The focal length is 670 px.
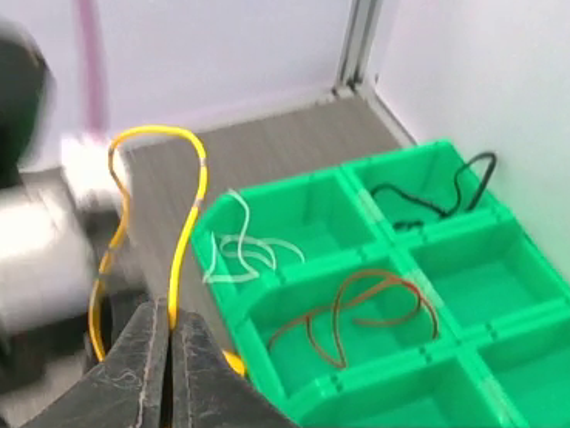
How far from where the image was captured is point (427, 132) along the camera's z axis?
0.92 meters

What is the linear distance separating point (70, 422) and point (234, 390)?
0.082ft

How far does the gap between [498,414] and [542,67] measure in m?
0.35

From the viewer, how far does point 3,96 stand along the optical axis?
0.872ft

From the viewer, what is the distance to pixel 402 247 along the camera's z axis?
70.4 cm

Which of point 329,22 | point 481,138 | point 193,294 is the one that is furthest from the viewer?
point 329,22

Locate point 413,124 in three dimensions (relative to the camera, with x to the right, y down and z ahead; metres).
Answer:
(0.168, -0.120, 0.947)

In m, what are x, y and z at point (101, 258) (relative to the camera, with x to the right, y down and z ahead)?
(-0.071, 0.017, 0.248)

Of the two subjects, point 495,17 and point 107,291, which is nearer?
point 107,291

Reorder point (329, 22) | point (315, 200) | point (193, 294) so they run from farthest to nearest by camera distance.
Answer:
1. point (329, 22)
2. point (315, 200)
3. point (193, 294)

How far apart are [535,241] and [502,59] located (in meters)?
0.20

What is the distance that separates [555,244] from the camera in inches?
30.16

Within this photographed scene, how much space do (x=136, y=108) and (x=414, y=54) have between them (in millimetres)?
377

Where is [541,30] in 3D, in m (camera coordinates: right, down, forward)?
(0.249, -0.181, 0.715)

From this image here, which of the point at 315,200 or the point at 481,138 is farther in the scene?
the point at 481,138

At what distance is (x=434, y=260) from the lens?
2.439 ft

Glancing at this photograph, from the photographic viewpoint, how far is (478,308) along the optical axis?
759 millimetres

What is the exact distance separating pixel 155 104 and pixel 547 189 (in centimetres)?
50.9

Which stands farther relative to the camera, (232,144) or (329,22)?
(329,22)

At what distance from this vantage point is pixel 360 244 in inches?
29.30

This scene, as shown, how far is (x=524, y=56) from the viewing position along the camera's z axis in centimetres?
74.4

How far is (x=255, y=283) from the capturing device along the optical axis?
2.164 feet

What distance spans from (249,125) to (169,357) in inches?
32.58
